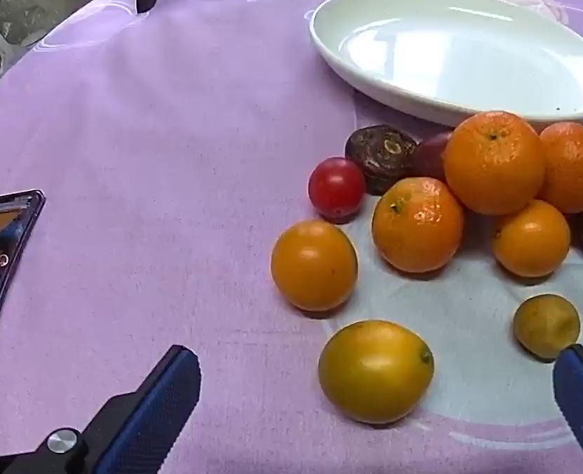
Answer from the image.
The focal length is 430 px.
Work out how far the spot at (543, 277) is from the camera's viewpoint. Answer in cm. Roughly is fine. That's 18cm.
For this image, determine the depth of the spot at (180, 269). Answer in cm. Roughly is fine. It's about 21cm away.
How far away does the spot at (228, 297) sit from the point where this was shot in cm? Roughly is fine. It's roughly 20cm from the lens.
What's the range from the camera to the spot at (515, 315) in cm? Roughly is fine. I'd say 16cm.
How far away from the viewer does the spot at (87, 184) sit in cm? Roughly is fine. 26cm from the camera.
